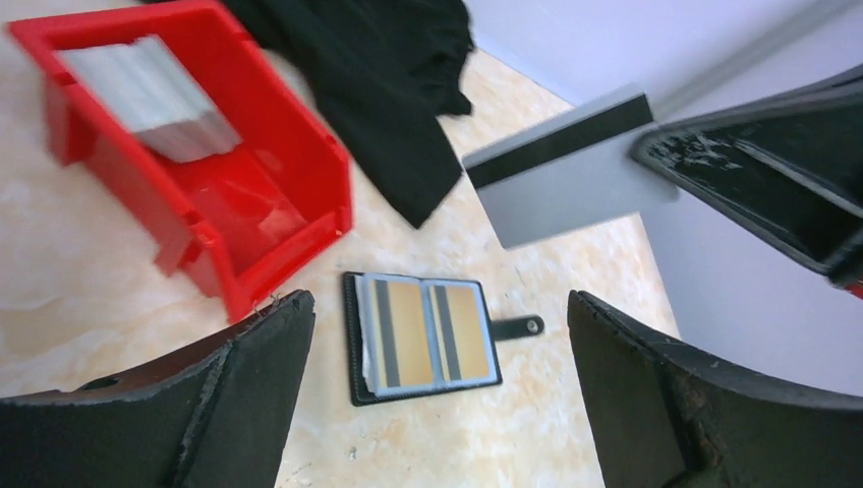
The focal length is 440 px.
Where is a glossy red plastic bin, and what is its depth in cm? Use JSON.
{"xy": [243, 210], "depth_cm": 32.7}
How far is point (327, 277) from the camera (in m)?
0.352
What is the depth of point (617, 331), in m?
0.108
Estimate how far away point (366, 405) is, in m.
0.329
